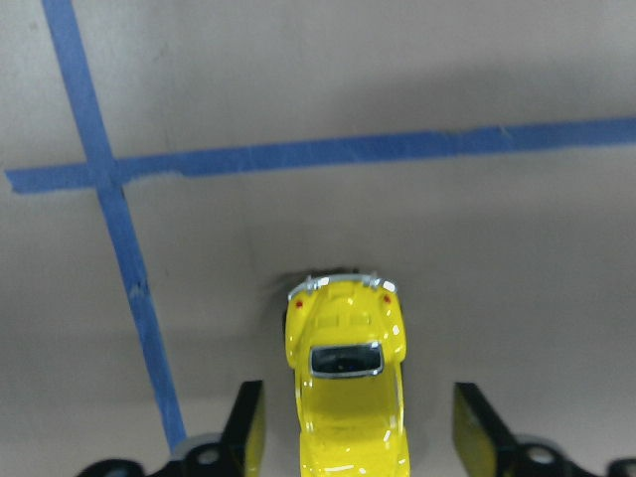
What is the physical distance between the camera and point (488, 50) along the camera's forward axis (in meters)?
0.15

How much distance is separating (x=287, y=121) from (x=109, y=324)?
0.12 meters

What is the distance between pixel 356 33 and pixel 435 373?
142mm

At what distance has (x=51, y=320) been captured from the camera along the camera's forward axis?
0.20m

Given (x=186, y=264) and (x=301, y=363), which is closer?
(x=301, y=363)

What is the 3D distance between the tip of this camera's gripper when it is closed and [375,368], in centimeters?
1.5

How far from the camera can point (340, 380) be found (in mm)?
160

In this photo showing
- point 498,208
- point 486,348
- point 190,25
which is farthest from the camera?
point 486,348

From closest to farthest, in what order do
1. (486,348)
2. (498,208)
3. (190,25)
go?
(190,25) → (498,208) → (486,348)

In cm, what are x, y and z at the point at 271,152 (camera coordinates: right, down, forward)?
(-1.8, -3.2, 16.9)

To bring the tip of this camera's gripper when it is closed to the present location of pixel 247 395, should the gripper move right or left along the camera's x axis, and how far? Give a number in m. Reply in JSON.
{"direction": "left", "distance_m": 0.036}

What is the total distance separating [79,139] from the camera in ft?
0.56

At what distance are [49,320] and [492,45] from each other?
20.6cm

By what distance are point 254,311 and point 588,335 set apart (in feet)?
0.46

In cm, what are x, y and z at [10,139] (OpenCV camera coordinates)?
(-11.5, -3.7, 17.0)

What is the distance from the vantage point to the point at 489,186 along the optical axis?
172mm

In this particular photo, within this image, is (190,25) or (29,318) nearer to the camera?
(190,25)

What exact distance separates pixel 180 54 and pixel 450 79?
0.305 ft

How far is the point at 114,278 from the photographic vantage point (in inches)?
7.48

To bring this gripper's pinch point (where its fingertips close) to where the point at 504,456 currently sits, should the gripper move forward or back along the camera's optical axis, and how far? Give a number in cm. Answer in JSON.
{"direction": "back", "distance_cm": 4.3}

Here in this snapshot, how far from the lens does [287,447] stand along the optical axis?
221 mm

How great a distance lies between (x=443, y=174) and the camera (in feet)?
0.56

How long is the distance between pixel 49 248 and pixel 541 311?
203mm

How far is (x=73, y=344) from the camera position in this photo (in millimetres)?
202

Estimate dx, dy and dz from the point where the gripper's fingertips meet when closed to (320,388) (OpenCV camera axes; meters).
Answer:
(-0.013, -0.006, 0.001)

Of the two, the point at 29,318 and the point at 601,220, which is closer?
the point at 601,220

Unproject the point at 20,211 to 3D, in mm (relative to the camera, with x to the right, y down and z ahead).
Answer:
(-118, -11, 180)
